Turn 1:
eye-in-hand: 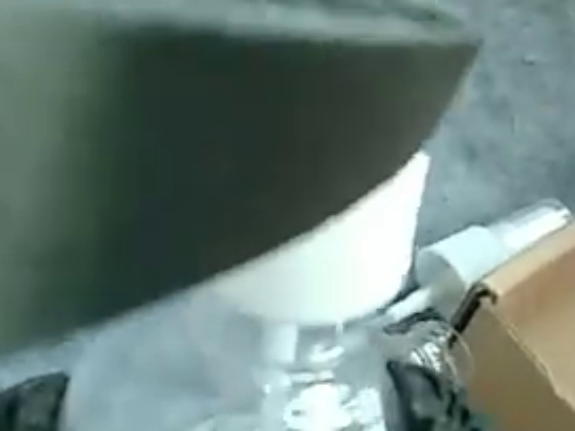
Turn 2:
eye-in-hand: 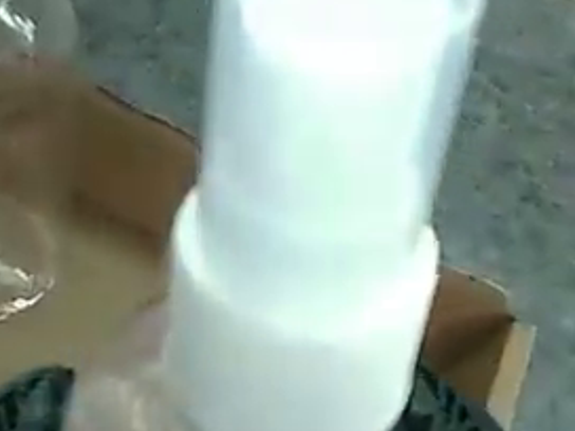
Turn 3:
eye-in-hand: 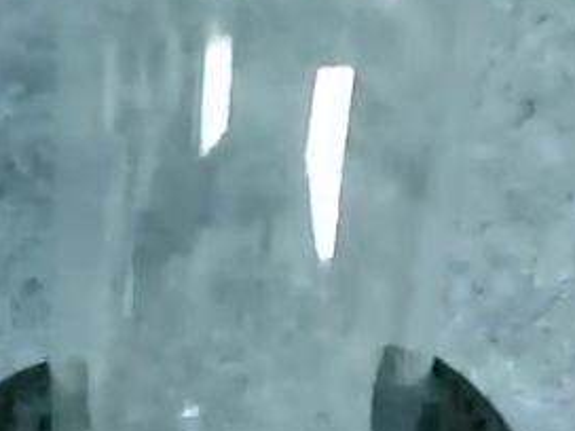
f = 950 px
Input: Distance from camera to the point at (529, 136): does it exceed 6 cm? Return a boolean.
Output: true
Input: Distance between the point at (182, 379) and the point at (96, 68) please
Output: Around 4.5 cm, point to point.
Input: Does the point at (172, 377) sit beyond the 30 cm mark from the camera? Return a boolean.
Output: false
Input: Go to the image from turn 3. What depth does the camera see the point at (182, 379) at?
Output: That's 13.4 cm.
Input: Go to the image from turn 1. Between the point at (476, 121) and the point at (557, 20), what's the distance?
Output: roughly 6.3 cm
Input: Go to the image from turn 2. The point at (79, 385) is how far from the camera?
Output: Close to 11.2 cm.
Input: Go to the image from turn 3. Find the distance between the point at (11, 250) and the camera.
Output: I'd say 13.5 cm.
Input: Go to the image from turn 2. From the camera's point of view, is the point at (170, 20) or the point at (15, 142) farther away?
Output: The point at (170, 20) is the farther one.
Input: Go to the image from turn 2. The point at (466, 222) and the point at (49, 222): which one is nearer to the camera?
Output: Looks like the point at (49, 222).
